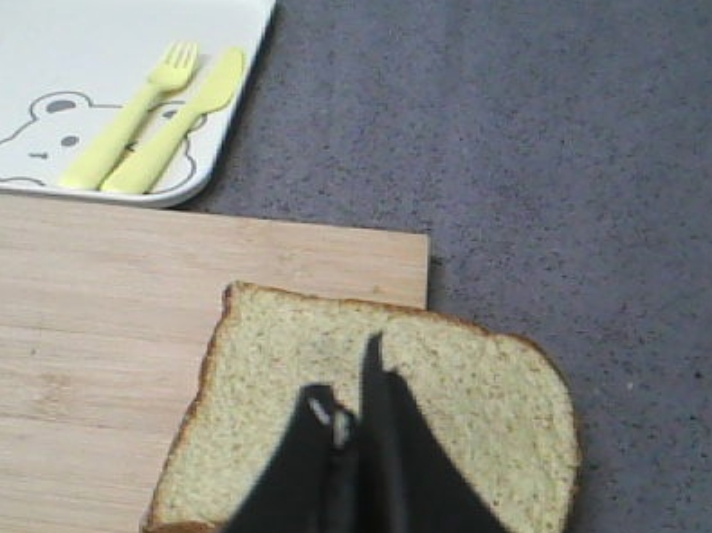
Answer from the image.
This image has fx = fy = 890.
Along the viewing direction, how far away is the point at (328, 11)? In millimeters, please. 639 millimeters
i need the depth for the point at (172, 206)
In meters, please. 0.456 meters
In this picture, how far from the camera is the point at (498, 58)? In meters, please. 0.598 meters
